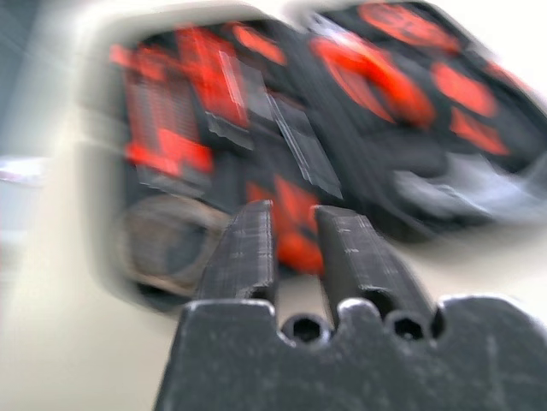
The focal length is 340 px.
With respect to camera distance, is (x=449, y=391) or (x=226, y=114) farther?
(x=226, y=114)

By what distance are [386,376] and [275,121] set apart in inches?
7.18

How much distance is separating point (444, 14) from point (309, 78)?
0.149m

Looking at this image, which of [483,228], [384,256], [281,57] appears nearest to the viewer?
[384,256]

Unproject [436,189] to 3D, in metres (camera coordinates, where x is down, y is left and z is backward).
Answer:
(-0.008, -0.094, -0.192)

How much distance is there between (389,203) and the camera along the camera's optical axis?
18.4cm

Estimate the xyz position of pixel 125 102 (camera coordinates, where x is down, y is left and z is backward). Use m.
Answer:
(-0.066, 0.095, -0.220)

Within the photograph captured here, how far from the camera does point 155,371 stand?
152mm

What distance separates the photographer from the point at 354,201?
18.5 centimetres

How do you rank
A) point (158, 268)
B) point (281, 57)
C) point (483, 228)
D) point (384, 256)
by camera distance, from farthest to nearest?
point (281, 57) → point (483, 228) → point (158, 268) → point (384, 256)

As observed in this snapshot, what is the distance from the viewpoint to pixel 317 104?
0.724 ft

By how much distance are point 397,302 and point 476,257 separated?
0.518 feet

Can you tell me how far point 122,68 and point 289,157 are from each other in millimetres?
140

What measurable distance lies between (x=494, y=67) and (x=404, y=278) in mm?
250

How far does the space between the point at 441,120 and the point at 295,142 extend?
94 millimetres

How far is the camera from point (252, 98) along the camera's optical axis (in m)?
0.221

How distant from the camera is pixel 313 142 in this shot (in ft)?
0.674

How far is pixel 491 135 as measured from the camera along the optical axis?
0.211 metres

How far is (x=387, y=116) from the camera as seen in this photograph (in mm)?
218

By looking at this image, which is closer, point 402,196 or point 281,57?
point 402,196

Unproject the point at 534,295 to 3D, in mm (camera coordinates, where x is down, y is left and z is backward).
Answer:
(51, -145, -185)

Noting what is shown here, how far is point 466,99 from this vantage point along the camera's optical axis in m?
0.227

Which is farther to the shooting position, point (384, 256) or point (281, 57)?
point (281, 57)
